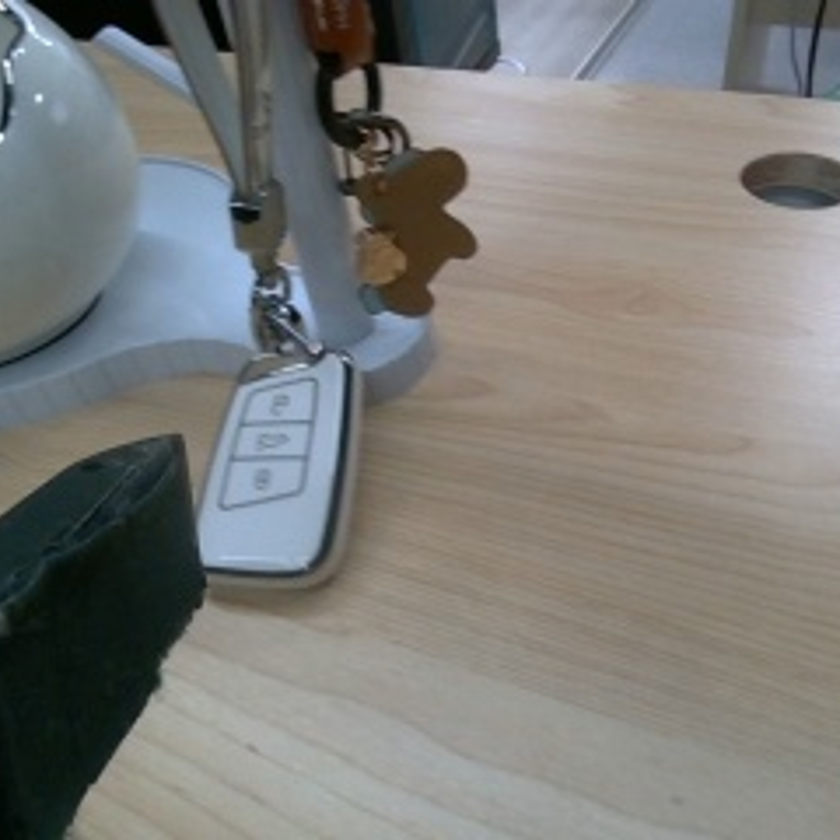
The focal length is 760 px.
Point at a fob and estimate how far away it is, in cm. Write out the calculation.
Location: (281, 477)
Opposite edges: (264, 587), (295, 358)
Span in pixels = sqrt((295 - 264)^2 + (587 - 358)^2) = 231 px
Real span ≈ 6.4 cm
Distance from the camera = focal length * real span / span in pixels = 760 * 6.4 / 231 = 21.1 cm
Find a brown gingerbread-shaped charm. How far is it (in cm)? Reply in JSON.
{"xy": [404, 190], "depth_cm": 22.1}
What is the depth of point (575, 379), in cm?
25.1
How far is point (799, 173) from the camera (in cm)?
34.9
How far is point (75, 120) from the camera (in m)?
0.227
